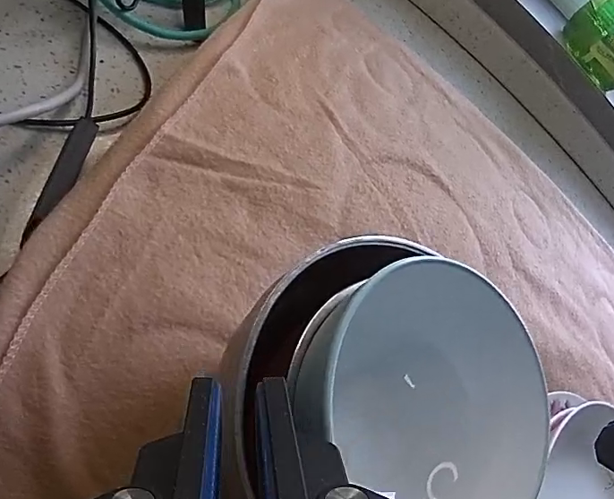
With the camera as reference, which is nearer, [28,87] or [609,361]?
[28,87]

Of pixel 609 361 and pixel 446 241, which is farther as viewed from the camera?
pixel 609 361

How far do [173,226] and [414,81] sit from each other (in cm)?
25.5

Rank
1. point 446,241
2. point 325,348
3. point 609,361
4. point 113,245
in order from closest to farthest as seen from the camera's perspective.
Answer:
1. point 325,348
2. point 113,245
3. point 446,241
4. point 609,361

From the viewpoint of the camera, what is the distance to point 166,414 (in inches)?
8.35

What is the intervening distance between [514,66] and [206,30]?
384 millimetres

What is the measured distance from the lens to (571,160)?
623 millimetres

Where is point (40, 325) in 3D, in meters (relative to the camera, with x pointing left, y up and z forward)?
(0.102, -0.030, 0.193)

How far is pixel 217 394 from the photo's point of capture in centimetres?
11.4

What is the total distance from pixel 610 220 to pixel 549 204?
24.0cm

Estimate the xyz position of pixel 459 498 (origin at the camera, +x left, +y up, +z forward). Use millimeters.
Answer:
(-57, -89, 179)

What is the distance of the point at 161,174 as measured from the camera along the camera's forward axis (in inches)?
9.99

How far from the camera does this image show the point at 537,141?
0.58 metres

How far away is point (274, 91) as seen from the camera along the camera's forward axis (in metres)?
0.32

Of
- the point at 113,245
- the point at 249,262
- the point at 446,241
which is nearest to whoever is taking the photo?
the point at 113,245

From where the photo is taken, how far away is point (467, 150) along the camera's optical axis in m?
0.42

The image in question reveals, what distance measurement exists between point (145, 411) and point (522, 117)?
538 millimetres

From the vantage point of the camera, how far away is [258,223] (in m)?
0.28

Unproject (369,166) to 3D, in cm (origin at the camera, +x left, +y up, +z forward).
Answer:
(-3.9, 5.2, 33.8)

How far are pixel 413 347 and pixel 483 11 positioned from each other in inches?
19.10

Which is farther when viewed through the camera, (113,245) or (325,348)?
(113,245)

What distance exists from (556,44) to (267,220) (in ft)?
1.50

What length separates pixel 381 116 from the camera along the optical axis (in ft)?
1.21
